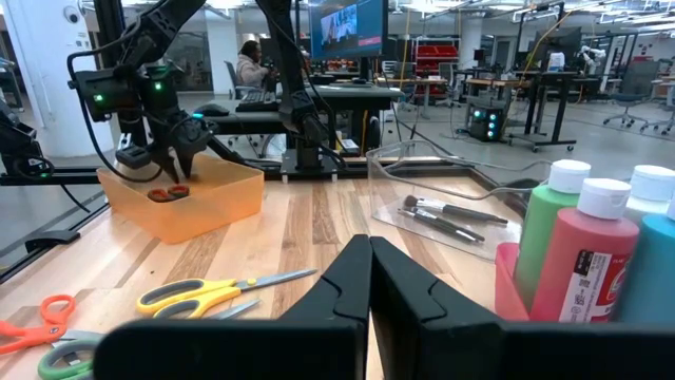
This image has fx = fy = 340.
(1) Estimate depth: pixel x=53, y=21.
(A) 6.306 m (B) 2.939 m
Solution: (B) 2.939 m
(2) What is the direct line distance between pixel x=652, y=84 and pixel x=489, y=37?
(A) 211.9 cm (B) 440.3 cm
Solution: (A) 211.9 cm
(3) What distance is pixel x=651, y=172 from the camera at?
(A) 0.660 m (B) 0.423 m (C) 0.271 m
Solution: (C) 0.271 m
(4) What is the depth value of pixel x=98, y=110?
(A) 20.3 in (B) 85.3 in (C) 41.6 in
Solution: (A) 20.3 in
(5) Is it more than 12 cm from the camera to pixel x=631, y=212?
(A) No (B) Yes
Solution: (B) Yes
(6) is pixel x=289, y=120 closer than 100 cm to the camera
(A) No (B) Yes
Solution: (B) Yes
